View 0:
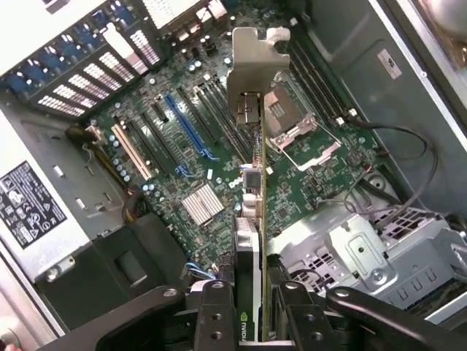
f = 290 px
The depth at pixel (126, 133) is thirty-nine centimetres.
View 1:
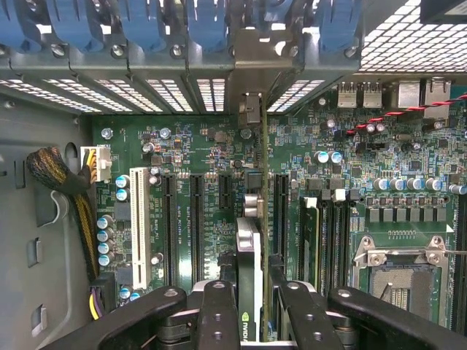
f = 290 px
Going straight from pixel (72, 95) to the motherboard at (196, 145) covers nine centimetres.
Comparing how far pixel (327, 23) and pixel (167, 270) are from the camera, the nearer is pixel (327, 23).
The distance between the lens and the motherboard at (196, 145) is twenty-one centimetres.
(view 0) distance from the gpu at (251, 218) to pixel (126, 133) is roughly thirty centimetres
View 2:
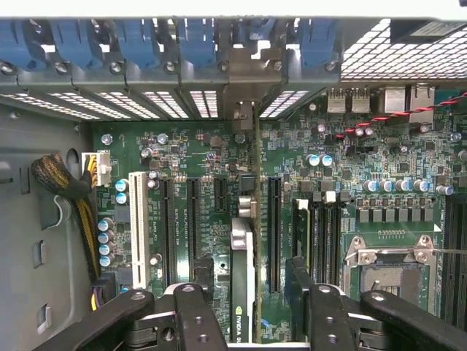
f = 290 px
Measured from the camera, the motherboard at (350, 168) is twenty-two centimetres away.
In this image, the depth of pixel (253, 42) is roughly eleven centimetres.
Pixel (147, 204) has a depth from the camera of twenty-two centimetres.
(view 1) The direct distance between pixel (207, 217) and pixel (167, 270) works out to five centimetres.
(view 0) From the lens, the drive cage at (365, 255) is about thirty-two centimetres away.
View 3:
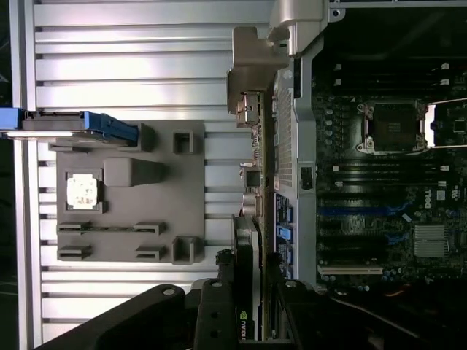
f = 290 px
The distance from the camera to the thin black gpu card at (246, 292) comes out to fourteen centimetres.
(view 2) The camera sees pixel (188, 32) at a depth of nine centimetres.
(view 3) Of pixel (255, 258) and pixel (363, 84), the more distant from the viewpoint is pixel (363, 84).
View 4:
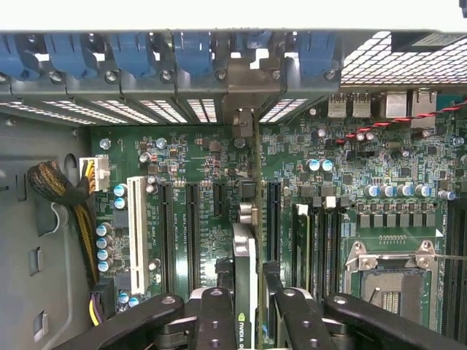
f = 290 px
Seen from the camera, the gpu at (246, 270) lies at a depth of thirteen centimetres.
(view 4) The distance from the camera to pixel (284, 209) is twenty-two centimetres.
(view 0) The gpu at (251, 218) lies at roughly fifteen centimetres from the camera.
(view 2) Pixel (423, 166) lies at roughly twenty-two centimetres from the camera.
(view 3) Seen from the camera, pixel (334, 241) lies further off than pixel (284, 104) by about nine centimetres.
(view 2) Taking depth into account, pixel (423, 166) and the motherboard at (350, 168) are six centimetres apart.
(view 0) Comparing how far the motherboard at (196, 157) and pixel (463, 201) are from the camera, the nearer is pixel (463, 201).
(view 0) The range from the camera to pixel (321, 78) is thirty-nine centimetres.
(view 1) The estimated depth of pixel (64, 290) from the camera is eighteen centimetres.
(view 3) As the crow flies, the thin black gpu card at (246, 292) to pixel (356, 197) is thirty-one centimetres.
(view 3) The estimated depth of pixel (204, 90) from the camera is forty-two centimetres.
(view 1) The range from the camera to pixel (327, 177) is twenty-one centimetres.
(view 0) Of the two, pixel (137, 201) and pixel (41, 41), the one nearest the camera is pixel (41, 41).
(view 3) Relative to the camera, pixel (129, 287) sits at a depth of forty-three centimetres.
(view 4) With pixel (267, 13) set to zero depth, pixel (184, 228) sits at fifteen centimetres.
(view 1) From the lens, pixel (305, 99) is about sixteen centimetres away.
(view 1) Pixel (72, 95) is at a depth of fourteen centimetres.
